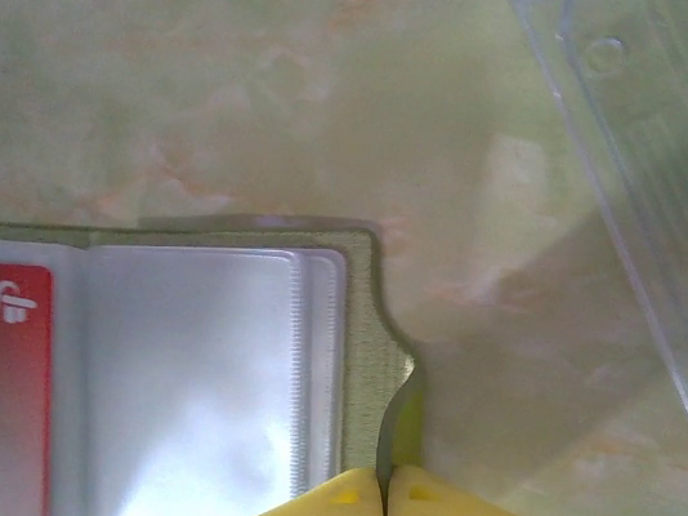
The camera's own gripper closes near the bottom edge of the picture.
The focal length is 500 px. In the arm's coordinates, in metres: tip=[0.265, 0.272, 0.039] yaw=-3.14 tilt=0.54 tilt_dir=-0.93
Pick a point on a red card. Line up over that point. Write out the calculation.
Red card: pixel (5, 301)
Going straight down, the gripper lands at: (421, 451)
Gap right in the picture ≈ -0.101 m
Gap up in the picture ≈ 0.037 m
Picture right, in the arm's axes = (cos(yaw), sin(yaw)) = (cos(-3.14), sin(-3.14)) = (-1.000, -0.002)
Picture up, in the arm's axes = (-sin(yaw), cos(yaw)) = (0.002, -1.000)
Move = gap right × picture right + gap up × picture up = -0.101 × (-1.000, -0.002) + 0.037 × (0.002, -1.000) = (0.101, -0.037) m
Target = tip + move = (0.265, 0.272) + (0.101, -0.037) = (0.366, 0.235) m
Distance to move = √(0.101² + (-0.037)²) = 0.108 m
Already lined up (within 0.02 m)? 0.108 ≥ 0.02, so no
